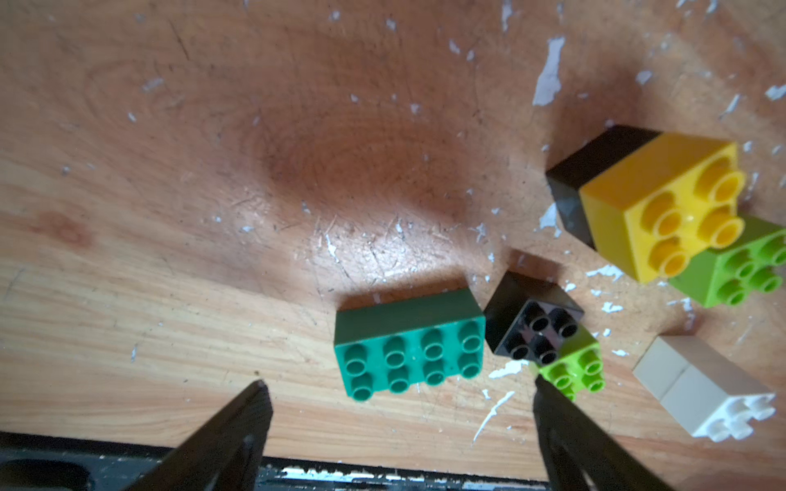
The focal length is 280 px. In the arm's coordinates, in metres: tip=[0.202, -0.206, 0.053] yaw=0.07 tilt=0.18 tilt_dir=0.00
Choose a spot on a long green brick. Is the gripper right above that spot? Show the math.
Long green brick: at (405, 343)
Spot straight below the gripper: (388, 342)
Gap right in the picture ≈ 0.007 m
Gap up in the picture ≈ -0.002 m
Picture right, in the arm's axes = (cos(yaw), sin(yaw)) = (cos(0.07), sin(0.07)) = (0.998, 0.070)
Picture up, in the arm's axes = (-sin(yaw), cos(yaw)) = (-0.070, 0.998)
Move = gap right × picture right + gap up × picture up = 0.007 × (0.998, 0.070) + (-0.002) × (-0.070, 0.998) = (0.007, -0.002) m
Goal = tip + move = (0.202, -0.206) + (0.007, -0.002) = (0.209, -0.208) m
Length of the move = √(0.007² + (-0.002)²) = 0.007 m
Lined up (within 0.02 m)? 0.007 < 0.02, so yes
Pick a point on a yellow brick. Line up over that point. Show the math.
Yellow brick: at (659, 203)
Spot straight below the gripper: (388, 342)
Gap right in the picture ≈ 0.074 m
Gap up in the picture ≈ 0.060 m
Picture right, in the arm's axes = (cos(yaw), sin(yaw)) = (cos(0.07), sin(0.07)) = (0.998, 0.070)
Picture up, in the arm's axes = (-sin(yaw), cos(yaw)) = (-0.070, 0.998)
Move = gap right × picture right + gap up × picture up = 0.074 × (0.998, 0.070) + 0.060 × (-0.070, 0.998) = (0.070, 0.065) m
Goal = tip + move = (0.202, -0.206) + (0.070, 0.065) = (0.272, -0.141) m
Length of the move = √(0.070² + 0.065²) = 0.096 m
Lined up before moving (within 0.02 m)? 0.096 ≥ 0.02, so no
